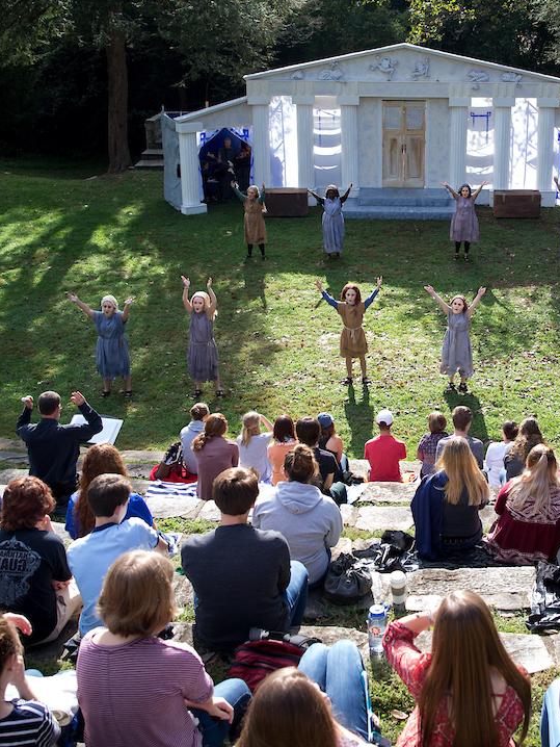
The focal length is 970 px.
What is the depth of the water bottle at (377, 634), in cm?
579.7
